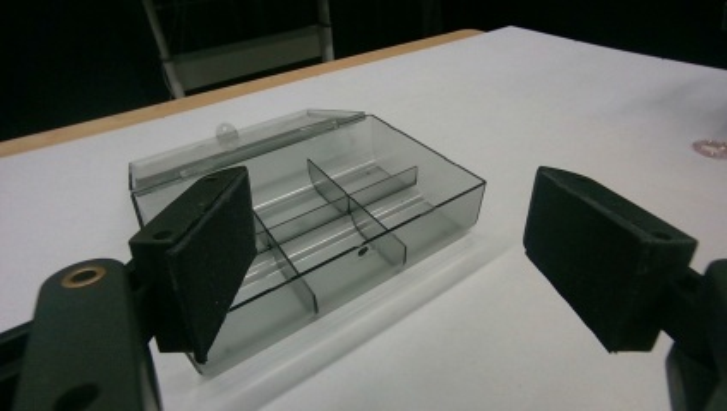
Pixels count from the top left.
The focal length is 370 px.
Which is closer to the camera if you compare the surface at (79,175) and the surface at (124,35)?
the surface at (79,175)
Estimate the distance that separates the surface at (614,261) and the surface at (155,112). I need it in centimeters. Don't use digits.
fifty-three centimetres
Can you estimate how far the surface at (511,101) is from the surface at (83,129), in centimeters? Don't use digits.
fifty-one centimetres
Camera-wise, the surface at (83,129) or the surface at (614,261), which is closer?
the surface at (614,261)
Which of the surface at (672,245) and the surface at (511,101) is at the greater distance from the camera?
the surface at (511,101)
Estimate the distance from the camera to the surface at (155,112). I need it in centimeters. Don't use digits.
forty-seven centimetres
